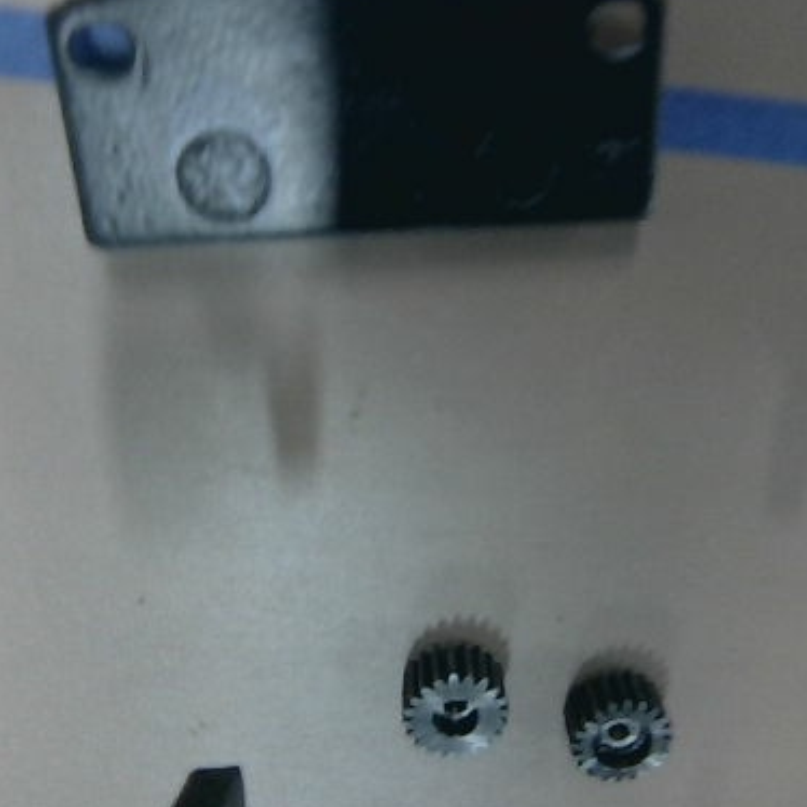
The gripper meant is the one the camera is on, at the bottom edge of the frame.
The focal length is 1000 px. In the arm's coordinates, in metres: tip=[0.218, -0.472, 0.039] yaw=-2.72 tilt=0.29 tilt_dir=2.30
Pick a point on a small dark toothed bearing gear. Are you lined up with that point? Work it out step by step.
Small dark toothed bearing gear: pixel (618, 721)
Going straight down, the gripper lands at: (508, 620)
Error right in the picture ≈ 0.022 m
Error up in the picture ≈ -0.023 m
Picture right, in the arm's axes = (cos(yaw), sin(yaw)) = (cos(-2.72), sin(-2.72)) = (-0.912, -0.409)
Picture up, in the arm's axes = (-sin(yaw), cos(yaw)) = (0.409, -0.912)
Move = error right · picture right + error up · picture up = 0.022 · (-0.912, -0.409) + (-0.023) · (0.409, -0.912) = (-0.029, 0.012) m
Goal = tip + move = (0.218, -0.472) + (-0.029, 0.012) = (0.189, -0.460) m
Distance to move = √((-0.029)² + 0.012²) = 0.031 m
Lined up (within 0.02 m)? 0.031 ≥ 0.02, so no
